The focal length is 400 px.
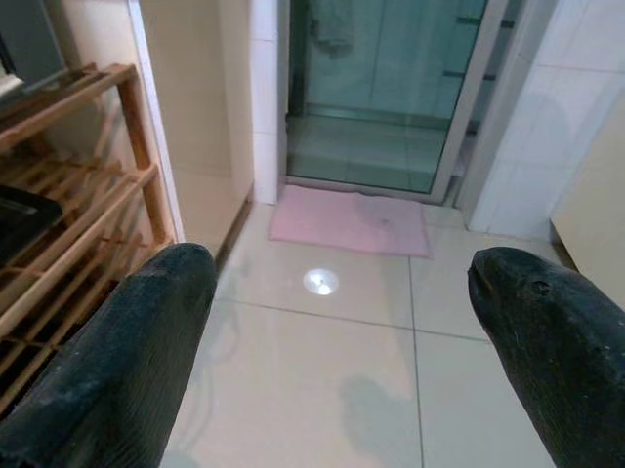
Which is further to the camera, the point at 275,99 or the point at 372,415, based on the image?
the point at 275,99

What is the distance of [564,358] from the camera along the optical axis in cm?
6.6

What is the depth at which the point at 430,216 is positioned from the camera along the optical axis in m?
1.36

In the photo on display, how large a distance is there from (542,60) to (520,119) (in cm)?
14.9

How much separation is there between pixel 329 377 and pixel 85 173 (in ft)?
2.17

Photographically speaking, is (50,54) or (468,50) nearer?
(50,54)

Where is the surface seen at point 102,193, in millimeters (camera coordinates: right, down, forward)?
(-381, -70, 699)

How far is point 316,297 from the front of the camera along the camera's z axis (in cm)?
105.1

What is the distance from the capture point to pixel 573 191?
109.5 cm

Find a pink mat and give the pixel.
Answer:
[352,219]

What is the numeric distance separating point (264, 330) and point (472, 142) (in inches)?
36.13

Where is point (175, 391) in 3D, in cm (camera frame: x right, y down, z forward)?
(-2.6, 3.0, 7.4)

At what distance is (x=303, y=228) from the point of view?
1.27 metres

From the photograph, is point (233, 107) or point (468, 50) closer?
point (233, 107)

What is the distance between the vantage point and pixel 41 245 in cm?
58.8

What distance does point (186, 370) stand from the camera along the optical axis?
0.261ft

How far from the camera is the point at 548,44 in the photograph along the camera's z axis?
92.8 centimetres

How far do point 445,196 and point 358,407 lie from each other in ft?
2.73
